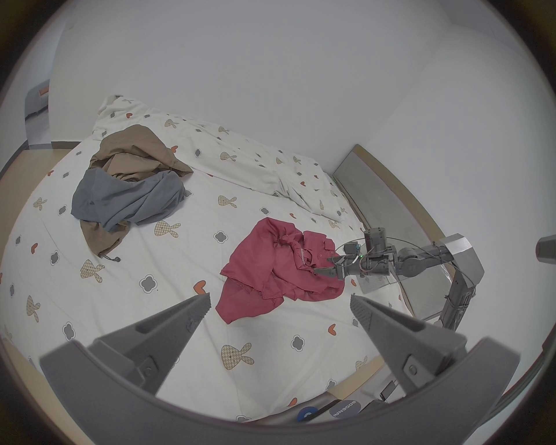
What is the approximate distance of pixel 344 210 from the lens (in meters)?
1.087

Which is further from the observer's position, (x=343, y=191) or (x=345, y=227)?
(x=343, y=191)

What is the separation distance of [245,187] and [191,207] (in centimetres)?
28.9

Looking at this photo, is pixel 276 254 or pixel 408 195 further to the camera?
pixel 408 195

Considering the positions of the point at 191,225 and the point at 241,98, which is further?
the point at 241,98

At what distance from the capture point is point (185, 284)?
0.340 meters

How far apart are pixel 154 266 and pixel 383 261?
600 mm

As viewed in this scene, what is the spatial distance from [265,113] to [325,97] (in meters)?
0.470

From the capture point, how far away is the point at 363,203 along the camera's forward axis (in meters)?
1.146

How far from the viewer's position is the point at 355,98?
909 mm

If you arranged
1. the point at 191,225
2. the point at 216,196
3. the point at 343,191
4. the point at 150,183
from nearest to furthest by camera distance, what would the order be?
1. the point at 150,183
2. the point at 191,225
3. the point at 216,196
4. the point at 343,191

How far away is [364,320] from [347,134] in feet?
4.949

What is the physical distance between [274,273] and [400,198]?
1.020m

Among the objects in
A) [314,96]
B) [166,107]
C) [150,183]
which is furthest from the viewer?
[314,96]

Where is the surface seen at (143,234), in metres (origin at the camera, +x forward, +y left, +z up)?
(0.356, 0.400, -0.033)

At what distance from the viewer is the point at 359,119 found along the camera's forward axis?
1057 millimetres

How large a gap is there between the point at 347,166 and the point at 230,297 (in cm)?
147.3

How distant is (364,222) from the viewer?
109.8 cm

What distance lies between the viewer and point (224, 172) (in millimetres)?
684

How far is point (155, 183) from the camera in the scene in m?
0.369

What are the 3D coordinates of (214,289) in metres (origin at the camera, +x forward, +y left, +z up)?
(0.372, 0.172, -0.180)

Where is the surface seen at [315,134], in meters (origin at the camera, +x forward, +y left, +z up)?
(1.125, -0.315, 0.737)

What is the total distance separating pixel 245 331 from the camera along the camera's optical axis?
0.334m
